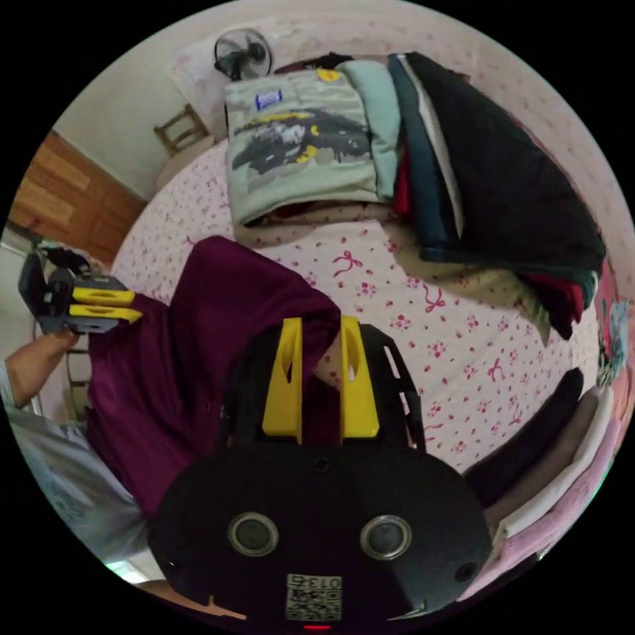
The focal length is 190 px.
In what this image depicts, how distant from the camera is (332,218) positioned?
0.709ft

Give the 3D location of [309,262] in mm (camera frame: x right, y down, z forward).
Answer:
(-12, -76, 226)

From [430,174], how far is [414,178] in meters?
0.02

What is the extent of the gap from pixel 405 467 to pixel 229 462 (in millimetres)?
54

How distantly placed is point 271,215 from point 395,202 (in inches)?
6.15

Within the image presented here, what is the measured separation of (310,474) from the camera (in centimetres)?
4.3

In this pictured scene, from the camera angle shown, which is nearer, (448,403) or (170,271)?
(448,403)

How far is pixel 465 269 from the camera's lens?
0.18 meters

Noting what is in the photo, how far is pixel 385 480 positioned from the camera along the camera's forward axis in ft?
0.13

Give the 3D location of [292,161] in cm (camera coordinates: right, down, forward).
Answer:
(-2.8, -17.1, 15.2)

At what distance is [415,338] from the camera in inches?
7.83

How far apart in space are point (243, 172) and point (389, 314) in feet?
0.79

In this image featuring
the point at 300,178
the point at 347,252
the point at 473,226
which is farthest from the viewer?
the point at 347,252

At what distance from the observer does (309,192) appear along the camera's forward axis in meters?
0.16

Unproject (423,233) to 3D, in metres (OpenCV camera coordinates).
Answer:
(0.102, -0.088, 0.153)

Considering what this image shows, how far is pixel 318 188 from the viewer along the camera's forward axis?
0.16m

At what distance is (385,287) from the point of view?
0.690 feet

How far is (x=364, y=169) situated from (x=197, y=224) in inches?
11.47

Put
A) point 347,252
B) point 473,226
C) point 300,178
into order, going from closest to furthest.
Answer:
point 473,226 → point 300,178 → point 347,252

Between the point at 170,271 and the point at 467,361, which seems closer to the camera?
the point at 467,361

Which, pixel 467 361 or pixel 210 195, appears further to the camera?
pixel 210 195

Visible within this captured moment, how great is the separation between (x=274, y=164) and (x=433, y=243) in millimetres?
185

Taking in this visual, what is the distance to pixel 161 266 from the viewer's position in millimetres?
268
